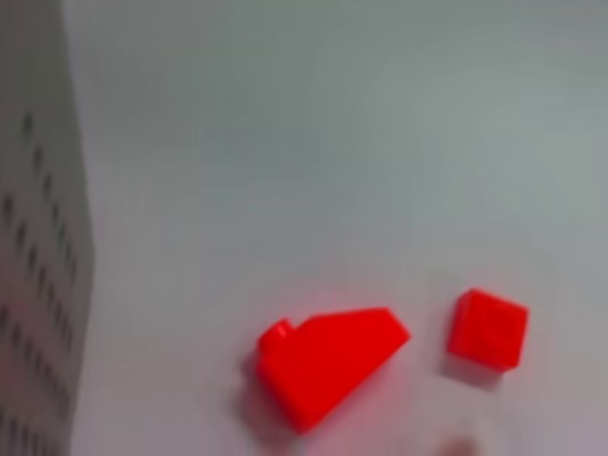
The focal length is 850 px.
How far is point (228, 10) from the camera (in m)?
0.249
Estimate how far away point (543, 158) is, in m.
0.245
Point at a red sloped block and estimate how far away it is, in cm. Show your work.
Location: (313, 363)
Edge pixels: (272, 395), (366, 310)
Size in pixels = √((366 - 272)² + (395 - 310)²) = 127 px
True size ≈ 2.9 cm
Distance from the camera = focal length × true size / size in pixels = 850 × 2.9 / 127 = 19.4 cm
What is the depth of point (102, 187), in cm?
22.1
